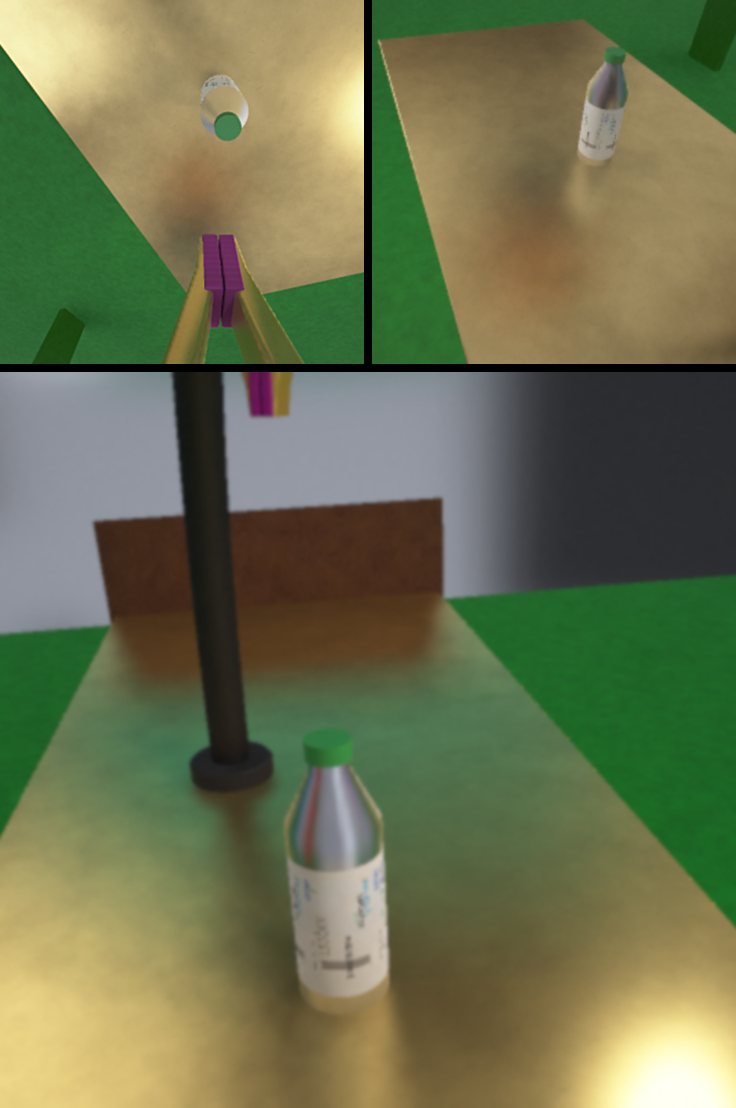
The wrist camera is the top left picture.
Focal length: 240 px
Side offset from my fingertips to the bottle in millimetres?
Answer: 22 millimeters to the right
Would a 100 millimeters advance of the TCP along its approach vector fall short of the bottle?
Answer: yes
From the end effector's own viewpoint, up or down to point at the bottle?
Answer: up
